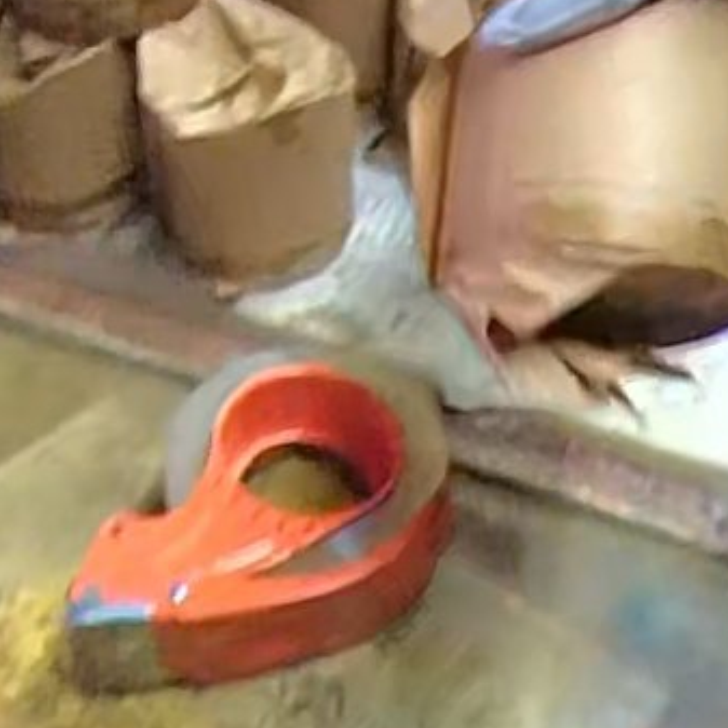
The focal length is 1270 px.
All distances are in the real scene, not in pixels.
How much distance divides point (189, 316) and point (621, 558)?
240 millimetres

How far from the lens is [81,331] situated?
0.641 metres

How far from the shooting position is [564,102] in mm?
395

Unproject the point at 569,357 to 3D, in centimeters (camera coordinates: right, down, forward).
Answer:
(6.2, -0.2, 39.2)

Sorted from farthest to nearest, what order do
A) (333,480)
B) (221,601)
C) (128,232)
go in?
(128,232) > (333,480) > (221,601)

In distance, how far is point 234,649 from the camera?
515 millimetres

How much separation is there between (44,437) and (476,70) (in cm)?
30.4

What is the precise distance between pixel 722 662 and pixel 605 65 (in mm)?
257

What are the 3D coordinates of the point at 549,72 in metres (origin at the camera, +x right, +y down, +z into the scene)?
(0.058, -0.091, 0.397)

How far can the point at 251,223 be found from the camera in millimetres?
623

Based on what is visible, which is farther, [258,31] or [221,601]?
[258,31]

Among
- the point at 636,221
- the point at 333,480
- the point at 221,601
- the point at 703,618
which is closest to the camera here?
the point at 636,221

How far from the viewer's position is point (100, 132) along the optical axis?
0.620 m

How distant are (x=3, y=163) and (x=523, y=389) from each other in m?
0.359

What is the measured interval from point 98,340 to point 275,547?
0.656ft

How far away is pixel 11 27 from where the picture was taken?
0.630 meters

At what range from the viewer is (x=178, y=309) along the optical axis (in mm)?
644

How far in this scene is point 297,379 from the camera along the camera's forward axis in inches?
21.53

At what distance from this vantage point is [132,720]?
1.664 feet

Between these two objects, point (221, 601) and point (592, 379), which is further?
point (221, 601)

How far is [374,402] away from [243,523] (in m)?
0.096

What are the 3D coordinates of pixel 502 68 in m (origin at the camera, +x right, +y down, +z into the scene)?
(0.044, -0.094, 0.402)

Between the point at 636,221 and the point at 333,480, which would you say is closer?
the point at 636,221
